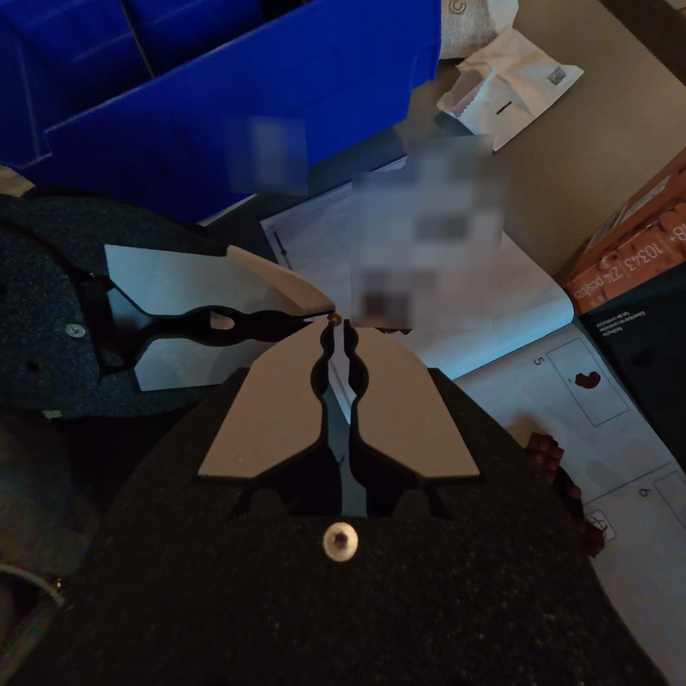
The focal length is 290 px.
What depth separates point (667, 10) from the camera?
0.274 meters

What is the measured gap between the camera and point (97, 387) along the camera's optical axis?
123 mm

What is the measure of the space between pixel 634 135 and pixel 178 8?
16.88 inches

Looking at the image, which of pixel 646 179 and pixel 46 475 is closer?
pixel 46 475

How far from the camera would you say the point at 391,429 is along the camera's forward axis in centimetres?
7.4

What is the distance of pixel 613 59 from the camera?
26.6cm

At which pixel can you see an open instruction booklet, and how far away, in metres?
(482,371), 0.206 metres

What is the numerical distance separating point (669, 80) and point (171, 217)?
17.70 inches

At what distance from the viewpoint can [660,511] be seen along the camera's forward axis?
17.4 centimetres

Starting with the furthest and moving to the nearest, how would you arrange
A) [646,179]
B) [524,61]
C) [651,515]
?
[524,61] > [646,179] > [651,515]

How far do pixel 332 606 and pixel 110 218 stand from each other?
0.128 meters

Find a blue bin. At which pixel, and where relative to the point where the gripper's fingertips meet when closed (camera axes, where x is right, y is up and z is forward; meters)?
(222, 93), offset (-0.073, 0.144, 0.034)

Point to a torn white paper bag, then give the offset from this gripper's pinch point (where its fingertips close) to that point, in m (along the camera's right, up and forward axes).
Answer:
[512,93], offset (0.152, 0.212, 0.112)

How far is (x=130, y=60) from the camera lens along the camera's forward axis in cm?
28.7

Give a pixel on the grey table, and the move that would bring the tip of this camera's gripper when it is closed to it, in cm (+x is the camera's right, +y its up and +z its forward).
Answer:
(556,185), offset (17.9, 12.0, 9.6)

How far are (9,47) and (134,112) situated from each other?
186 millimetres

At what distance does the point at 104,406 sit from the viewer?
0.128 m

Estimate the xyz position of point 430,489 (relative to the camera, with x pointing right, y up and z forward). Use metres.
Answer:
(0.019, -0.031, 0.062)

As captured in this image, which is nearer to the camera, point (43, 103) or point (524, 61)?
point (43, 103)

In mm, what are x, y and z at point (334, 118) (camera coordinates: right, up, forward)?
(-7, 178, 228)

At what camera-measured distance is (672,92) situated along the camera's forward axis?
250 millimetres
